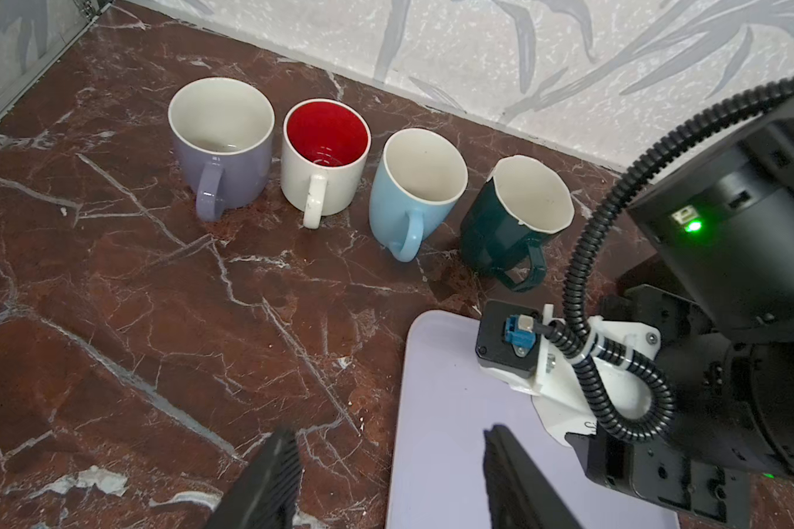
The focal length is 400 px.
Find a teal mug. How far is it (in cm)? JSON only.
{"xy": [512, 226], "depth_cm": 35.6}
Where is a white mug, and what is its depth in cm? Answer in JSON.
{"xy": [328, 138], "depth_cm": 43.0}
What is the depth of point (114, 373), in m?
0.305
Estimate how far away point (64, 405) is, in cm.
28.6
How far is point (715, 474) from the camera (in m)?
0.199
